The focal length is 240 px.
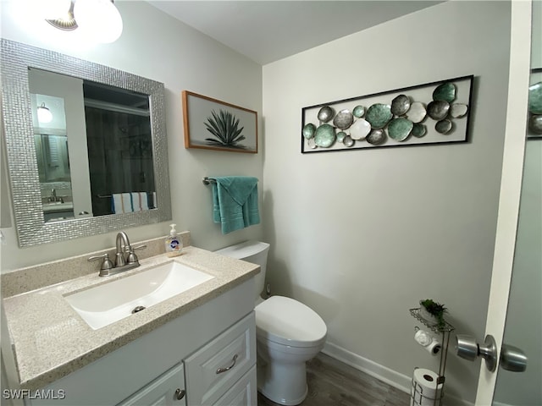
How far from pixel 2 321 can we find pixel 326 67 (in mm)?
1795

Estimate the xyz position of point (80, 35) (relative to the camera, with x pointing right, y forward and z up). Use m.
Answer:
(-0.77, 0.95, 0.68)

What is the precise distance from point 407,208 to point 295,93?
3.52 feet

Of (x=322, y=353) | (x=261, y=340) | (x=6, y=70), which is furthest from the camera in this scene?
(x=322, y=353)

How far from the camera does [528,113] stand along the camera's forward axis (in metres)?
0.48

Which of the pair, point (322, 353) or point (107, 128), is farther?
point (322, 353)

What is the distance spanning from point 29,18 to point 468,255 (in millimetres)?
2146

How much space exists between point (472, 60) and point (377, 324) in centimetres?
155

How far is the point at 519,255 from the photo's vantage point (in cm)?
52

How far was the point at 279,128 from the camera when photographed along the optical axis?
180cm

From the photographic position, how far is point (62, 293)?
2.85 ft

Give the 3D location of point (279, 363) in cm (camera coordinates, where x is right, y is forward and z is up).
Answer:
(5, 133, -90)

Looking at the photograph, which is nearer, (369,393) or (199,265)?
(199,265)

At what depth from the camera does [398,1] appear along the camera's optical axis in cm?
118

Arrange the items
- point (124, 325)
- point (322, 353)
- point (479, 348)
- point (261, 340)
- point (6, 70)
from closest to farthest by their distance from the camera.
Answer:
point (479, 348)
point (124, 325)
point (6, 70)
point (261, 340)
point (322, 353)

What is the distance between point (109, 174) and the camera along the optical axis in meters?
1.08

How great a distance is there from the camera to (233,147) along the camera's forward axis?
5.35ft

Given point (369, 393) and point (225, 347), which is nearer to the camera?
point (225, 347)

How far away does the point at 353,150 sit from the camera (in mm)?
1486

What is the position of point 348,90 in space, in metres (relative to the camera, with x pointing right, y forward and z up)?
(0.48, 1.48, 0.70)

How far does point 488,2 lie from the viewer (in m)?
1.09

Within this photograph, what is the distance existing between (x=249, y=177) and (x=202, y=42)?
34.1 inches

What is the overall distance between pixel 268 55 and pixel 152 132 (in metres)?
1.01
